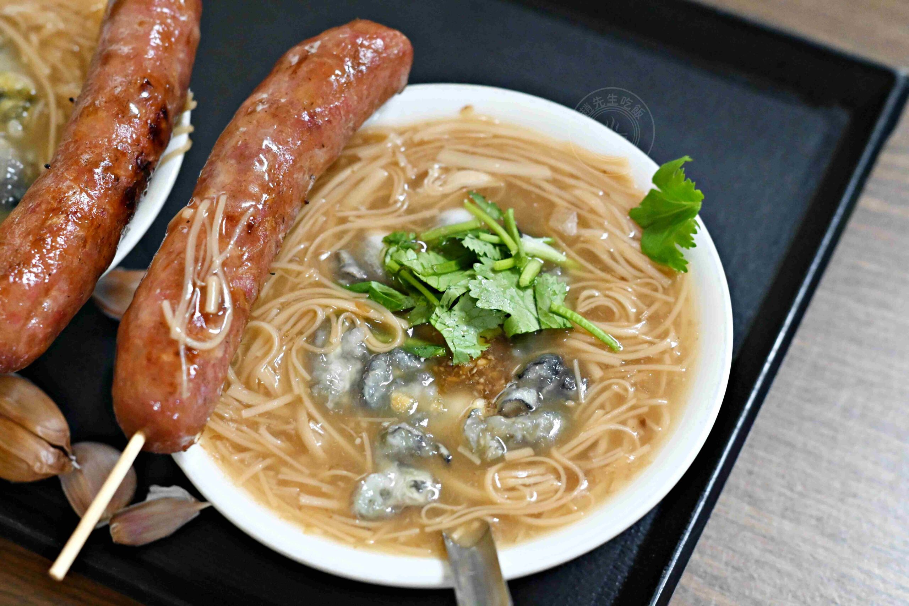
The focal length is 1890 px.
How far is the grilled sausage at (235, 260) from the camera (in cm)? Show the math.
Endpoints: (365, 21), (123, 432)
Physical size ≈ 12.3 cm
Size in the image = sqrt((365 - 123)^2 + (432 - 21)^2) = 477 px
Depth = focal length * physical size / size in the image = 1890 * 12.3 / 477 = 48.7 cm
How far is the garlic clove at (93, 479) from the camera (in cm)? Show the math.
Endpoints: (72, 445), (127, 504)
Physical size ≈ 2.3 cm
Size in the image = sqrt((127 - 72)^2 + (504 - 445)^2) = 81 px
Depth = focal length * physical size / size in the image = 1890 * 2.3 / 81 = 53.7 cm
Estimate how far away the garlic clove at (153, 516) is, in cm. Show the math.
Endpoints: (114, 542), (186, 491)
Physical size ≈ 2.5 cm
Size in the image = sqrt((186 - 114)^2 + (542 - 491)^2) = 88 px
Depth = focal length * physical size / size in the image = 1890 * 2.5 / 88 = 53.7 cm
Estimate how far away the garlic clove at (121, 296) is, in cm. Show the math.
Endpoints: (141, 270), (115, 319)
Physical size ≈ 1.7 cm
Size in the image = sqrt((141 - 115)^2 + (319 - 270)^2) = 55 px
Depth = focal length * physical size / size in the image = 1890 * 1.7 / 55 = 58.4 cm
